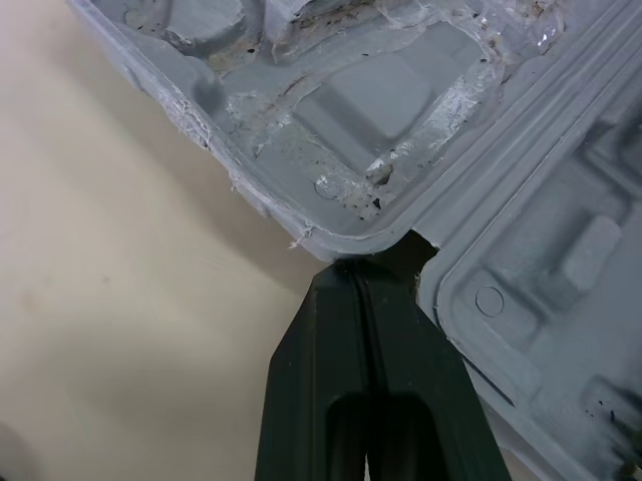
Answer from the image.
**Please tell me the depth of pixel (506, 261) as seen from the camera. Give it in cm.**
10.7 cm

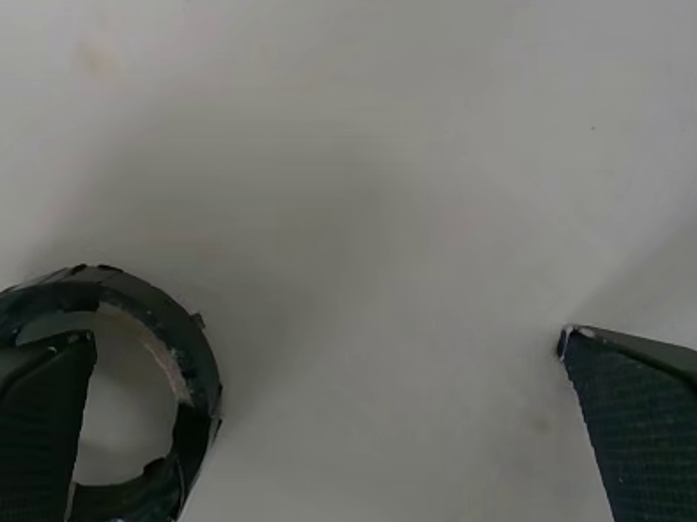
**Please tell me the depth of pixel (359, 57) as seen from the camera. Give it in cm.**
10.3 cm

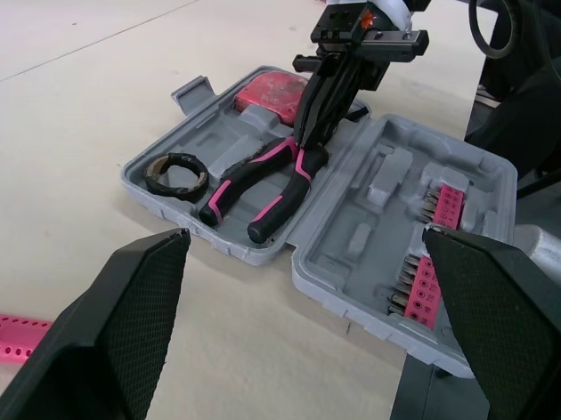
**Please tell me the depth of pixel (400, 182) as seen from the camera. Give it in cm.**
26.3 cm

